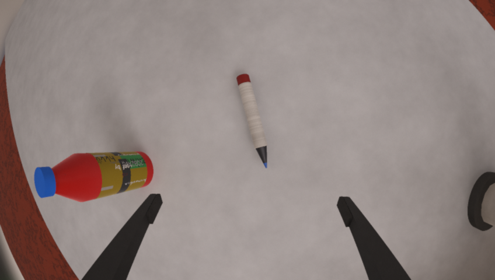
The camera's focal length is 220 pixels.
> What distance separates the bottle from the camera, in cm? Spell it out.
Nineteen centimetres
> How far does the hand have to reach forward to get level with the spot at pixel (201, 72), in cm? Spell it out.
Twenty-one centimetres
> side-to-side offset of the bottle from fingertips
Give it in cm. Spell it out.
Left sixteen centimetres
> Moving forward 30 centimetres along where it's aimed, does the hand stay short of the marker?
No
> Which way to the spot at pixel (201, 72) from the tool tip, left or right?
Left
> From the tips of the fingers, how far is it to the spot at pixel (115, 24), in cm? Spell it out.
Forty-two centimetres
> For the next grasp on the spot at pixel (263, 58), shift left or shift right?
Right
